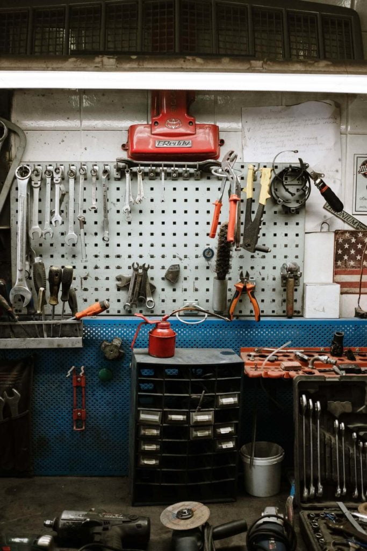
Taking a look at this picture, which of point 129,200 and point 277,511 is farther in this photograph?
point 129,200

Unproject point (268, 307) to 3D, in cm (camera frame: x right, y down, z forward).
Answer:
(48, 18, 253)

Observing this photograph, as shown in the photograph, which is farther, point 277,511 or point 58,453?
point 58,453

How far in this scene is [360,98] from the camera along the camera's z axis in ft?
8.28

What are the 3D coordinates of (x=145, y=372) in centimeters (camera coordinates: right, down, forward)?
(-21, 53, 244)

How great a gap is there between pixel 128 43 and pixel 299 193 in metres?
1.21

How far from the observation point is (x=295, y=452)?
2051 mm

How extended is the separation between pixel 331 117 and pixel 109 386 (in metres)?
1.91

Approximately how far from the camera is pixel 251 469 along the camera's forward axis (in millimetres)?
2236

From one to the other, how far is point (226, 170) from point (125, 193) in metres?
0.56

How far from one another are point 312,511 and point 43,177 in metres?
2.09

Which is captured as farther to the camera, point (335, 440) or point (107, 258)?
point (107, 258)

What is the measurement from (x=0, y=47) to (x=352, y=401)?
255 cm

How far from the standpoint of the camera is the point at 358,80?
78.6 inches

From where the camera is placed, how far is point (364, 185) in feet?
8.31

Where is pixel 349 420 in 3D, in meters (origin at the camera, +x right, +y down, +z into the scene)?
(0.78, 0.68, 2.12)

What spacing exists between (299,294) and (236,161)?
817 millimetres

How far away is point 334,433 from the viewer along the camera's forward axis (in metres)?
2.10

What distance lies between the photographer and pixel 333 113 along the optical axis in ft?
8.21

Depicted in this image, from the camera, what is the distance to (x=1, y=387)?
92.0 inches

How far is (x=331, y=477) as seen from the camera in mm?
2057
